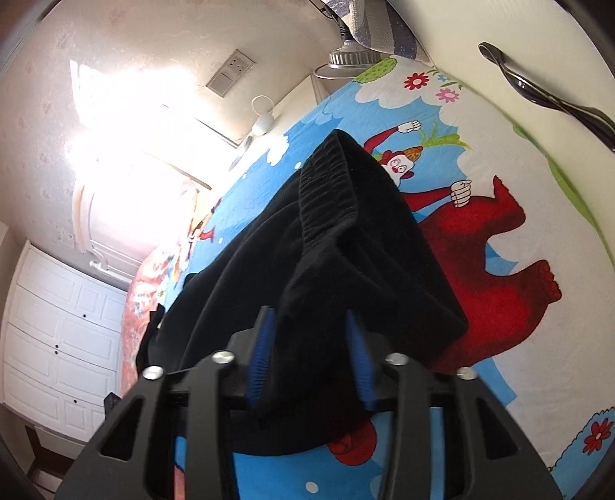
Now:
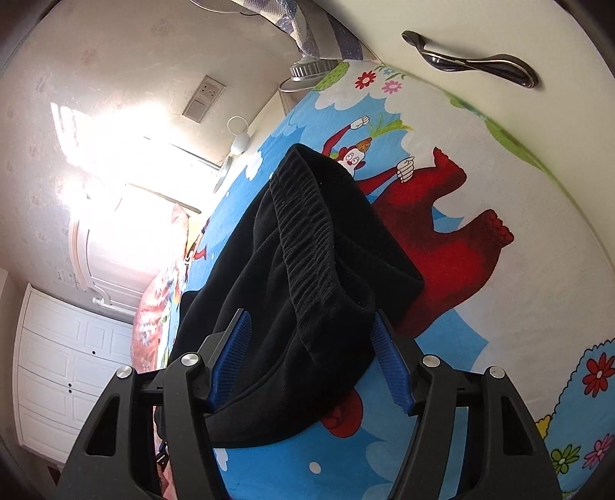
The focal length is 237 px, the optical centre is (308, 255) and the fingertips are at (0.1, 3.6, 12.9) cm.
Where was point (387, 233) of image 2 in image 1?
[433, 260]
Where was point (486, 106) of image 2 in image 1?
[550, 143]
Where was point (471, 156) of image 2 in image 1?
[532, 196]
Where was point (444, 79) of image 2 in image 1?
[508, 101]
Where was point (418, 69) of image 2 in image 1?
[479, 83]
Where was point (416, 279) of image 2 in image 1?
[461, 320]
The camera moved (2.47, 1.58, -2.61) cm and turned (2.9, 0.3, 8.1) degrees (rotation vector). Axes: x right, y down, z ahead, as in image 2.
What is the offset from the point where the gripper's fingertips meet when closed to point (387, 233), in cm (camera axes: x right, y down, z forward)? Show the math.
Same point in image 1: (433, 260)
Lens distortion: too large to triangulate
Estimated depth ≈ 16.0 cm
Right of the camera ≈ 5.5 cm
Down from the camera ≈ -1.5 cm
Offset = (right, down, depth) - fingertips = (5.5, -1.5, 16.0) - (0.1, 3.6, 12.9) = (5.4, -5.1, 3.1) cm
Would closing now pinch that exact spot? no
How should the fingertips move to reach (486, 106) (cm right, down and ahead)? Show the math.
Same point in image 1: (550, 143)
Lens distortion: too large to triangulate
Estimated depth ≈ 11.1 cm
Right of the camera ≈ 13.2 cm
Down from the camera ≈ -11.0 cm
Offset = (right, down, depth) - fingertips = (13.2, -11.0, 11.1) - (0.1, 3.6, 12.9) = (13.1, -14.6, -1.8) cm
Would closing now pinch that exact spot? no
